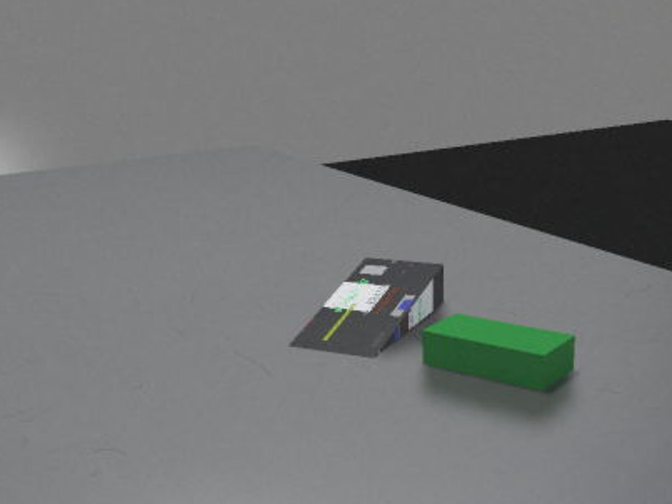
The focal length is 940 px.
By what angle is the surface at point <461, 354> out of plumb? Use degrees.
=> About 0°.
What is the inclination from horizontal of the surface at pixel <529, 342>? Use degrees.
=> About 1°.
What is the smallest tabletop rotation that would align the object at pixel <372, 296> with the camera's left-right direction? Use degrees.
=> About 63°.
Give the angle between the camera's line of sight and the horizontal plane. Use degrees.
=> About 14°.
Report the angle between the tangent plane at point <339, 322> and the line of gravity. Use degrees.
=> About 77°.
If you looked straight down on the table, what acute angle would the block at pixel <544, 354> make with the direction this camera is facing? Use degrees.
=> About 51°.
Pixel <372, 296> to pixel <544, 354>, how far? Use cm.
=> About 14 centimetres.
